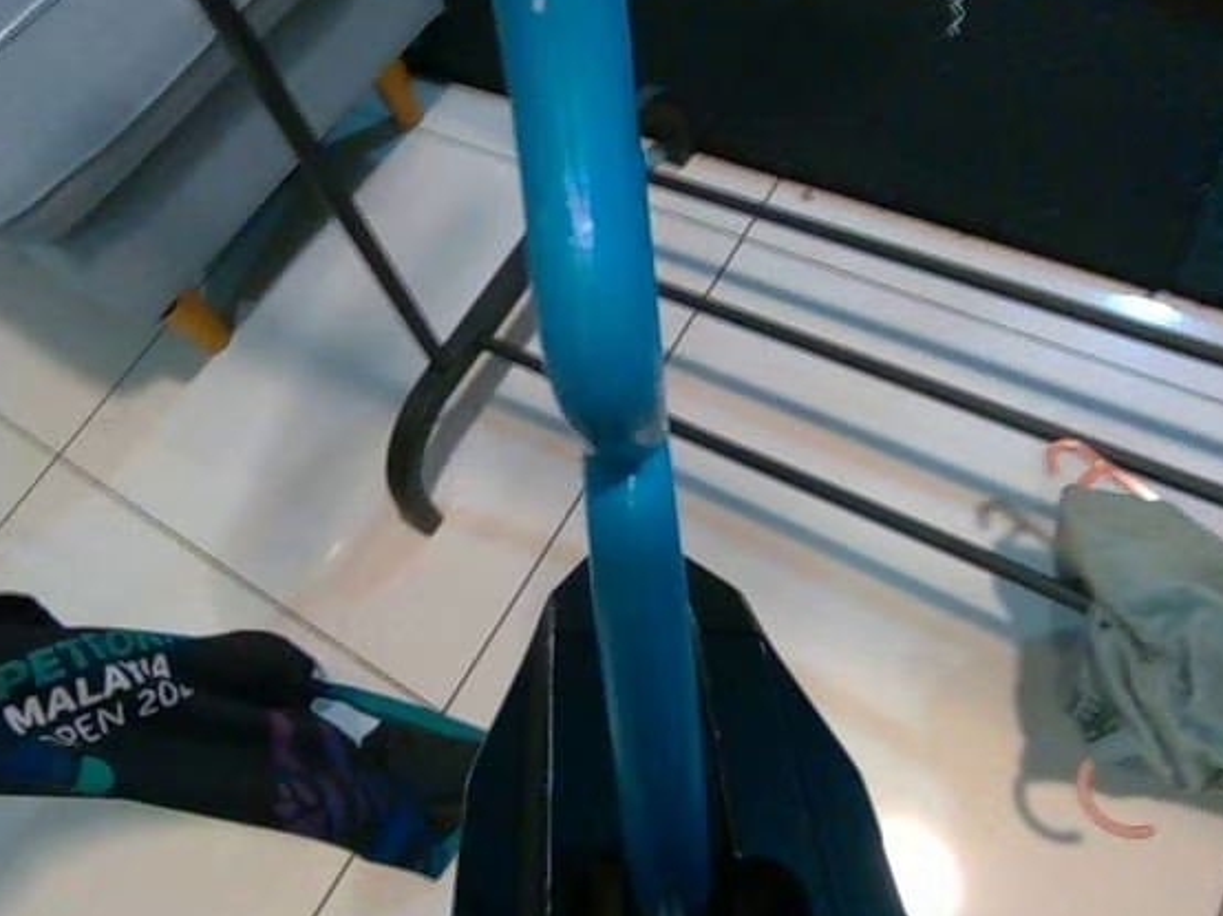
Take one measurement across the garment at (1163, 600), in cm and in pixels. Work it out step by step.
Physical size ≈ 17.4 cm
Edge pixels: (1163, 502), (1163, 778)
Size in pixels = 778 - 502 = 276 px
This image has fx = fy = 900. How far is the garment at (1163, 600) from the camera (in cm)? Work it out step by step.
Depth = focal length * physical size / size in pixels = 900 * 17.4 / 276 = 56.7 cm
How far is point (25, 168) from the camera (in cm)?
69.8
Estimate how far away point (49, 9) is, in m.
0.730
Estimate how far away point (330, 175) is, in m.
0.580
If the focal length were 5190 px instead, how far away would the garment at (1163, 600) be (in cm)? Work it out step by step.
Depth = focal length * physical size / size in pixels = 5190 * 17.4 / 276 = 327.2 cm
